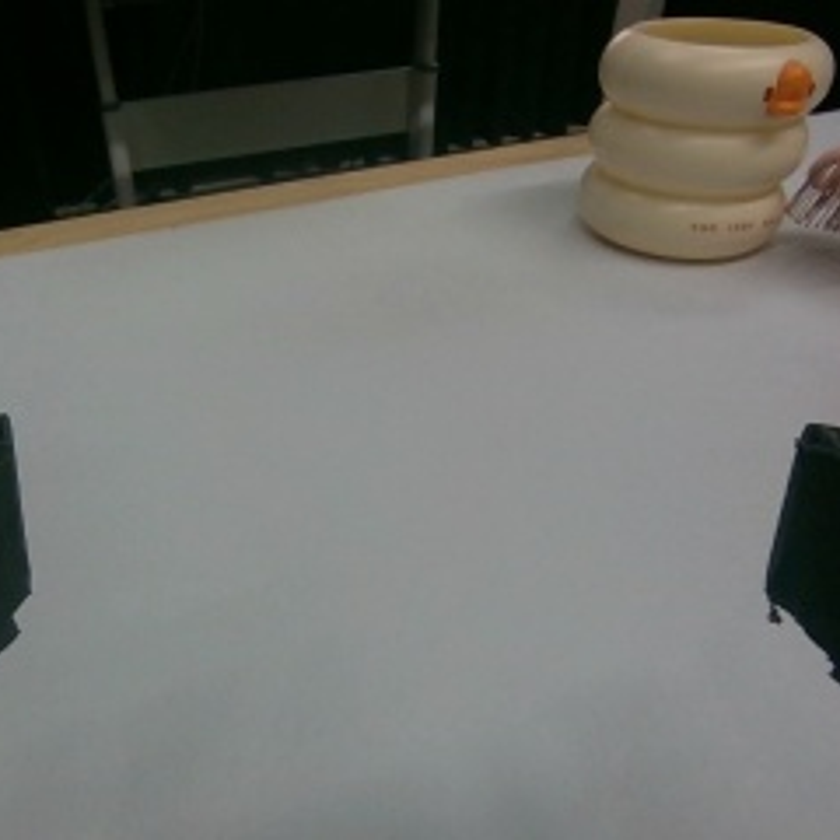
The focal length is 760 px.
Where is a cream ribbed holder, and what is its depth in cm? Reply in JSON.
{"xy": [715, 82], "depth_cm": 33.1}
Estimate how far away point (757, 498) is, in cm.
24.1
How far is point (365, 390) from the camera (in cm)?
29.5
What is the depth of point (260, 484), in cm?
25.2
